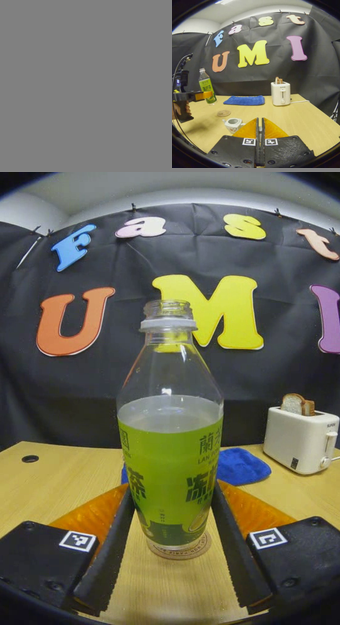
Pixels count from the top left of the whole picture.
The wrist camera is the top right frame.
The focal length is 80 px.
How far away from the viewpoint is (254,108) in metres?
0.49

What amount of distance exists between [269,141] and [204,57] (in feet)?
5.03

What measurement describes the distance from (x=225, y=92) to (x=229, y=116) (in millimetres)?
602

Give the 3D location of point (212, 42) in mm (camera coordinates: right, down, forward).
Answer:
(-828, -882, 1001)

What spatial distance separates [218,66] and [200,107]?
0.69 m

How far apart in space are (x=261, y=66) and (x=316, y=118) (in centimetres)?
68.6

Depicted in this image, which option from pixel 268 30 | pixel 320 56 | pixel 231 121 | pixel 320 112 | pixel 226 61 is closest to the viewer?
pixel 231 121

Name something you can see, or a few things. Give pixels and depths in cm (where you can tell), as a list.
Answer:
- teapot lid (260,128)
- tabletop (298,116): 29.8 cm
- coaster (223,113): 40.9 cm

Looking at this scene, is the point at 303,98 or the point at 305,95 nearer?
the point at 303,98

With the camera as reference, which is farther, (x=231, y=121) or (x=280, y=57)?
(x=280, y=57)

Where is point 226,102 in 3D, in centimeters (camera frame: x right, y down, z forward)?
(-25.8, 18.2, 60.1)

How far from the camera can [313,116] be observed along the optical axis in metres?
0.26

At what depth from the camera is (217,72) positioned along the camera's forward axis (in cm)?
95.3

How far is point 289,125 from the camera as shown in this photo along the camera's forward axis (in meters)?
0.25

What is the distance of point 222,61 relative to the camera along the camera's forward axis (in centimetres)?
92.5

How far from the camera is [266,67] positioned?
723 millimetres

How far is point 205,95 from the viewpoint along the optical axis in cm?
26.7

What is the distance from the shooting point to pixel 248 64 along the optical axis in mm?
789
